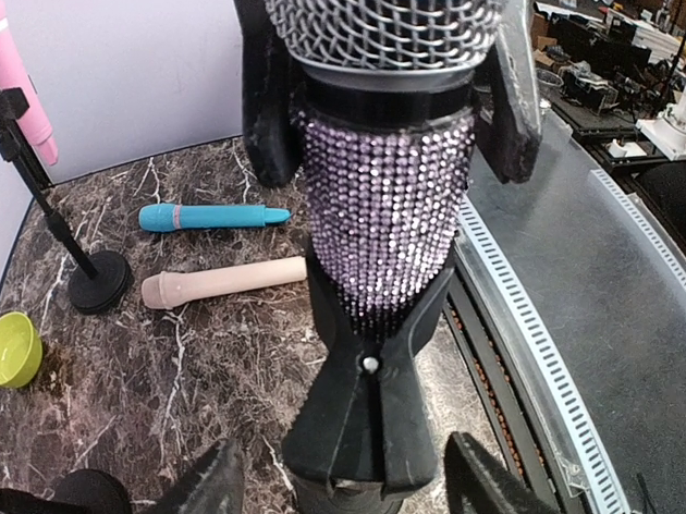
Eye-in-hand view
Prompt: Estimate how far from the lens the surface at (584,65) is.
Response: Estimated at 97.3 inches.

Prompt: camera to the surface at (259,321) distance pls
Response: I'd estimate 17.6 inches.

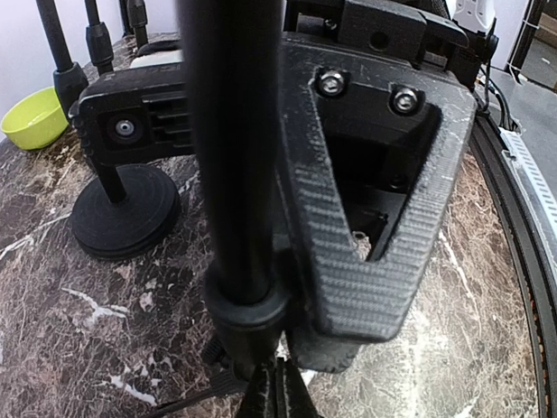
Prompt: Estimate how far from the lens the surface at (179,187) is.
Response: Estimated at 11.6 inches.

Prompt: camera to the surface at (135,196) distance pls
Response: I'd estimate 10.3 inches.

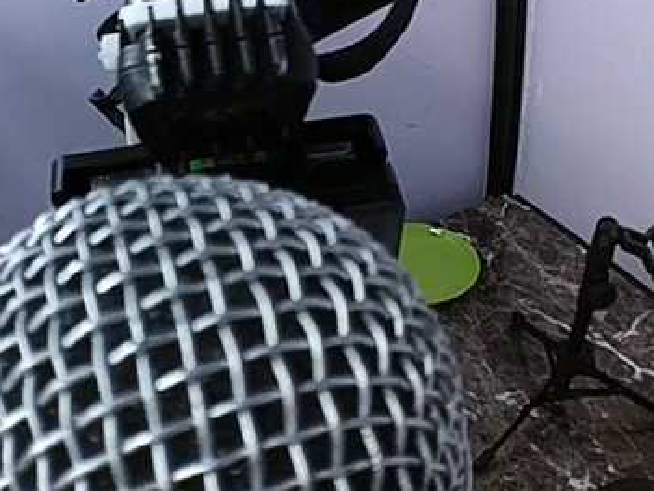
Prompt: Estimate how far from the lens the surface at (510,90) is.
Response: Estimated at 32.1 inches.

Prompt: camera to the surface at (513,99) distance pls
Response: I'd estimate 32.4 inches.

